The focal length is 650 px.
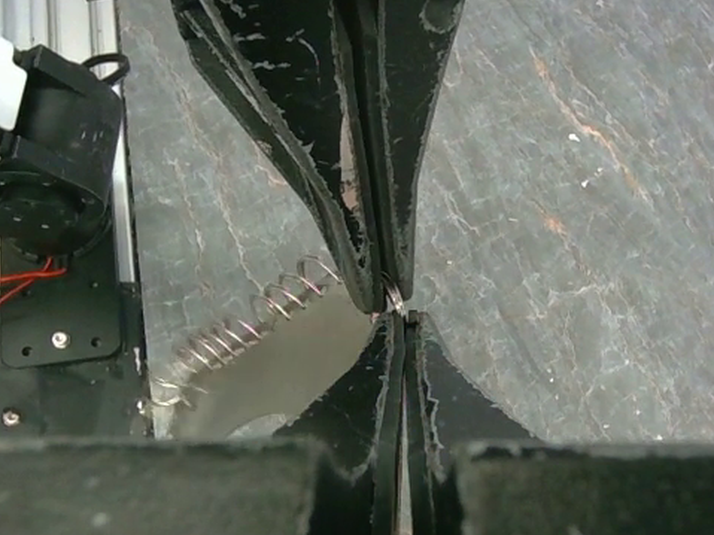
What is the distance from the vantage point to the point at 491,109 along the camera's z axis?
22.42 inches

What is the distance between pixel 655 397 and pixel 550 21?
37.2cm

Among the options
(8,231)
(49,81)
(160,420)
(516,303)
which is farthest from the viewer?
(516,303)

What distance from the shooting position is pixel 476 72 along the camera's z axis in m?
0.58

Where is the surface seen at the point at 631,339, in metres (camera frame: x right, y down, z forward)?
(0.229, 0.060, 0.519)

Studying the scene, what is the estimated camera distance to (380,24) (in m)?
0.10

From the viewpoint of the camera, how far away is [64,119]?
34.0 cm

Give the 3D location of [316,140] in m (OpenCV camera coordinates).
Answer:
(-0.007, -0.023, 0.116)

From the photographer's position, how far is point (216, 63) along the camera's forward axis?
0.488 feet

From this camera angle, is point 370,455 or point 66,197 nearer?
point 370,455

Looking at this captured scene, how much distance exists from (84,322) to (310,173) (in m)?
0.36

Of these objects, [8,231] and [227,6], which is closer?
[227,6]

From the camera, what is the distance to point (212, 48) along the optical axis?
141 mm

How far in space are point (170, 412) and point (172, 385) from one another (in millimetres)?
18

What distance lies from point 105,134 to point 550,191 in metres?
0.36

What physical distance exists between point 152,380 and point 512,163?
1.107 feet

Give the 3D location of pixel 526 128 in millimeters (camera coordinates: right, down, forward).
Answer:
(155, -126, 571)

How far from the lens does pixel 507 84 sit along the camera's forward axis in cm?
58.3

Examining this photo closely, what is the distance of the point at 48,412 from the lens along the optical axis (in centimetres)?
41.9

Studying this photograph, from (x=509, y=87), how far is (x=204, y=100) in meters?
0.27

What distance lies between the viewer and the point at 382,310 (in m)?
0.16

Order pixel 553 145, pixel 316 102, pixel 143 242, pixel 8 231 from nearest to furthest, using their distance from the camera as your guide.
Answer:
pixel 316 102, pixel 8 231, pixel 143 242, pixel 553 145

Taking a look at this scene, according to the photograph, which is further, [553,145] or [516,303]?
[553,145]
